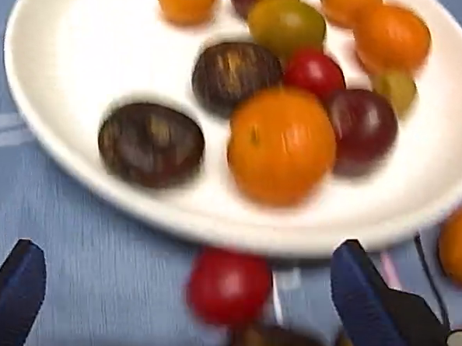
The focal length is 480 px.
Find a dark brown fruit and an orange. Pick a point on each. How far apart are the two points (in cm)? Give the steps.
Dark brown fruit: pixel (148, 143), depth ~ 18.3 cm
Orange: pixel (281, 139), depth ~ 17.1 cm
Difference across the image ~ 4.9 cm
Depth difference = 18.3 - 17.1 = 1.2 cm
Distance = sqrt(difference across the image**2 + depth difference**2) = sqrt(4.9**2 + 1.2**2) = 5.0 cm
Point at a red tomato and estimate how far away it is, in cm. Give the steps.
Location: (230, 287)
Edges: (187, 281), (268, 297)
Size in pixels = sqrt((268 - 187)**2 + (297 - 281)**2) = 83 px
Actual size ~ 2.8 cm
Distance from the camera = focal length * actual size / size in pixels = 480 * 2.8 / 83 = 16.2 cm
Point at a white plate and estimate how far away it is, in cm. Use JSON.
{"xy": [87, 41], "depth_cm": 25.3}
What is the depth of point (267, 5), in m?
0.238
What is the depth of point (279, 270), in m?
0.182
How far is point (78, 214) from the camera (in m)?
0.192
